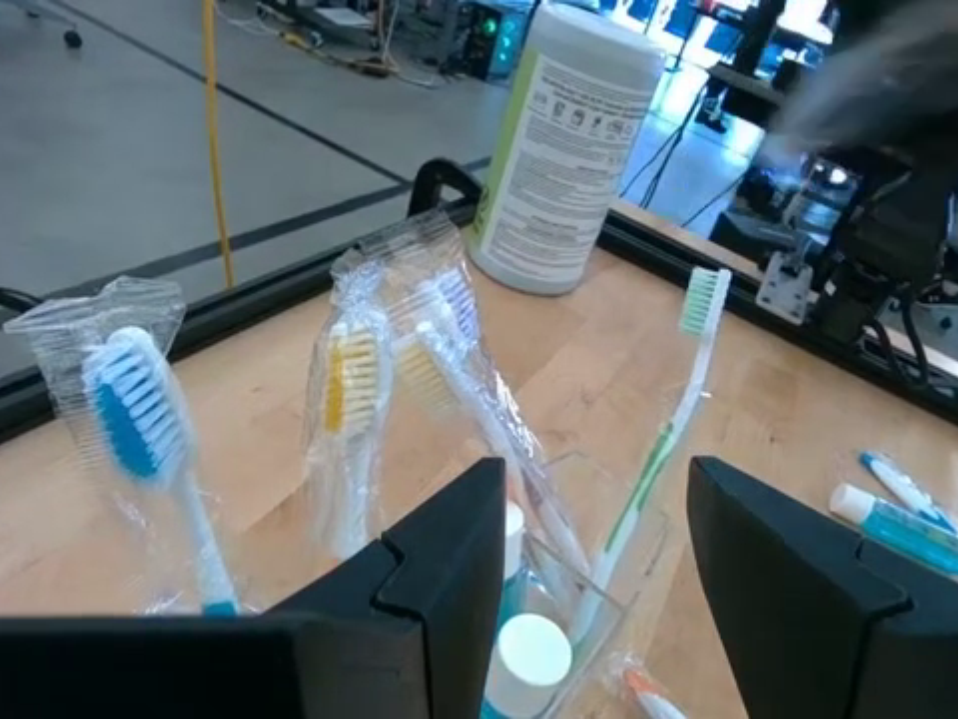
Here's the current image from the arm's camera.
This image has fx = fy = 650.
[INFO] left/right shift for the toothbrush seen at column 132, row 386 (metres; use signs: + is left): +0.088
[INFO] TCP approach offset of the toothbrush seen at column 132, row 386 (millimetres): 18
